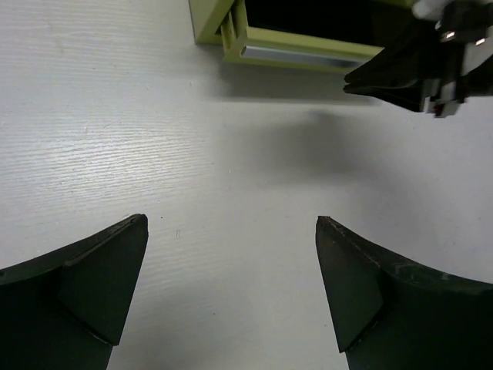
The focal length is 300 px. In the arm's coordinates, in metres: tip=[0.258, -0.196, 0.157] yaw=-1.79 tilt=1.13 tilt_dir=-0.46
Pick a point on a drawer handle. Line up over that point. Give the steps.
Drawer handle: at (250, 52)
Where the gripper would land: (164, 232)
Gap right in the picture ~ 0.048 m
Gap up in the picture ~ 0.151 m
Picture right, in the arm's axes = (cos(yaw), sin(yaw)) = (cos(-1.79), sin(-1.79)) = (-0.217, -0.976)
Picture up, in the arm's axes = (-sin(yaw), cos(yaw)) = (0.976, -0.217)
Move = gap right * picture right + gap up * picture up = 0.048 * (-0.217, -0.976) + 0.151 * (0.976, -0.217) = (0.137, -0.080) m
Goal = tip + move = (0.258, -0.196) + (0.137, -0.080) = (0.395, -0.276) m
Length of the move = sqrt(0.137**2 + (-0.080)**2) = 0.159 m
Already lined up (within 0.02 m)? 0.159 >= 0.02, so no
